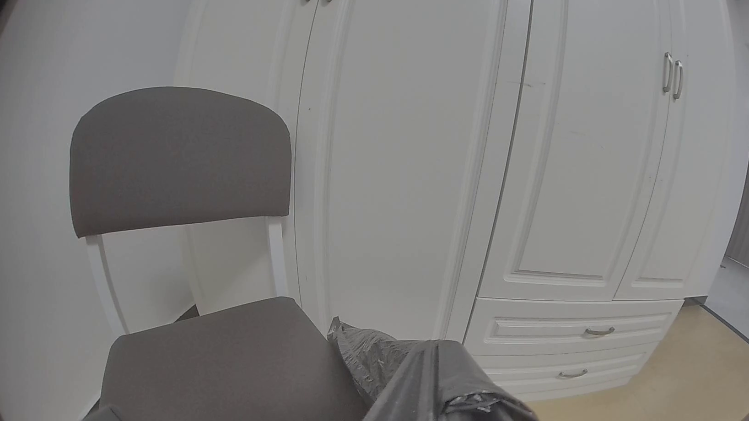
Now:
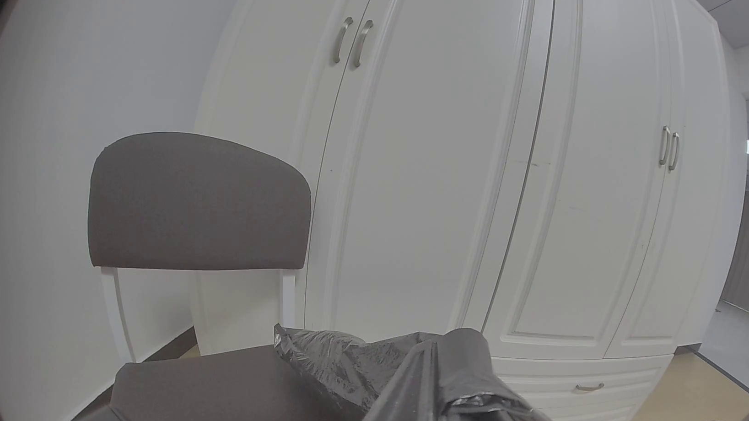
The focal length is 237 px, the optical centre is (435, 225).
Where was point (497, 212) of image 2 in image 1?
[490, 137]
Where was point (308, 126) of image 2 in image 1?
[283, 67]
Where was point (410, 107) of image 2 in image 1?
[388, 34]
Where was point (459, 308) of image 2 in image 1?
[456, 245]
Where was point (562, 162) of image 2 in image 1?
[557, 83]
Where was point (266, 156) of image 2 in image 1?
[240, 98]
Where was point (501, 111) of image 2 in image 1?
[487, 31]
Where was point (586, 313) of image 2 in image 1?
[593, 249]
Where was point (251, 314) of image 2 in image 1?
[245, 274]
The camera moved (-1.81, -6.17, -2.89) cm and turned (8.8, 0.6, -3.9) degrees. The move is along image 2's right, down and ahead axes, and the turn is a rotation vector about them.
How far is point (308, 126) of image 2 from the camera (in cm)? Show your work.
In image 1: (283, 67)
Lens distortion: too large to triangulate
Depth ≈ 41.7 cm
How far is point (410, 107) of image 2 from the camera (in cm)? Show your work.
In image 1: (388, 34)
Lens distortion: too large to triangulate
Depth ≈ 42.0 cm
